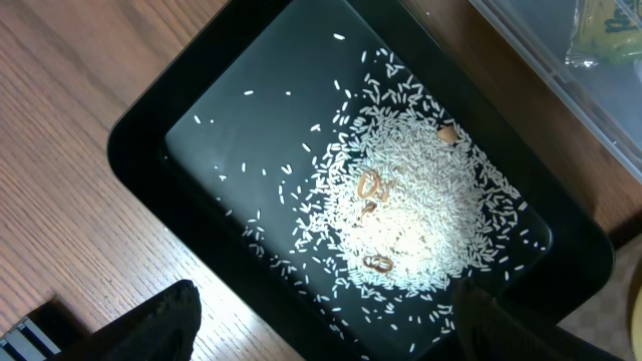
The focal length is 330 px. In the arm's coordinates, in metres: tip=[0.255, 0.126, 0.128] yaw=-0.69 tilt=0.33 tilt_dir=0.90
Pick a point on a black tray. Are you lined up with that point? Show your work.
Black tray: at (166, 150)
Spot straight below the gripper: (323, 205)
Offset right in the image ≈ -0.111 m
Offset up in the image ≈ 0.038 m
Image right, in the arm's axes = (cos(yaw), sin(yaw)) = (cos(-0.69), sin(-0.69)) = (0.771, -0.637)
Image up, in the arm's axes = (-sin(yaw), cos(yaw)) = (0.637, 0.771)
Move = offset right * image right + offset up * image up = -0.111 * (0.771, -0.637) + 0.038 * (0.637, 0.771) = (-0.061, 0.100) m
Goal = tip + move = (0.255, 0.126) + (-0.061, 0.100) = (0.194, 0.226) m
Distance to move = sqrt((-0.061)^2 + 0.100^2) = 0.117 m
Lined up (within 0.02 m)? 0.117 >= 0.02, so no
